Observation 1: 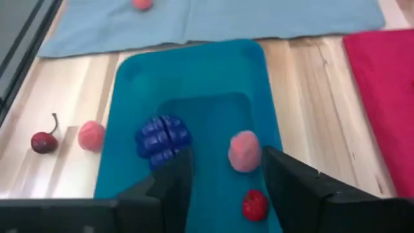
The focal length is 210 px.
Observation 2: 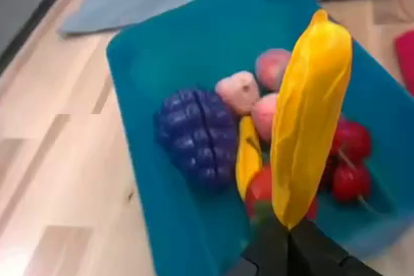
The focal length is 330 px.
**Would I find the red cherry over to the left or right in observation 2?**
right

